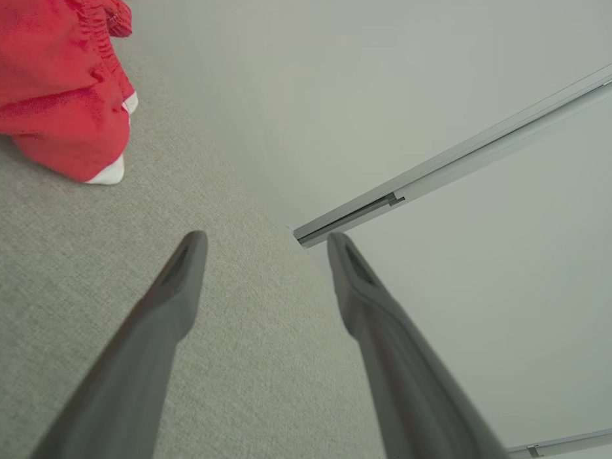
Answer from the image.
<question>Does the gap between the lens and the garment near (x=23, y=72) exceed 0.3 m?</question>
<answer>No</answer>
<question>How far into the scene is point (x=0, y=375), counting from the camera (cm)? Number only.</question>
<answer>12.1</answer>
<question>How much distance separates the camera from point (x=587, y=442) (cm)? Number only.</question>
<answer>111.1</answer>
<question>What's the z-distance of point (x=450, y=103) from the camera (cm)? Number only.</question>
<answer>63.3</answer>
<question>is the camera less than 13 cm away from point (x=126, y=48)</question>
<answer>No</answer>
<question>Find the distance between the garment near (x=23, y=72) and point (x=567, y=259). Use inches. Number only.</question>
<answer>39.1</answer>
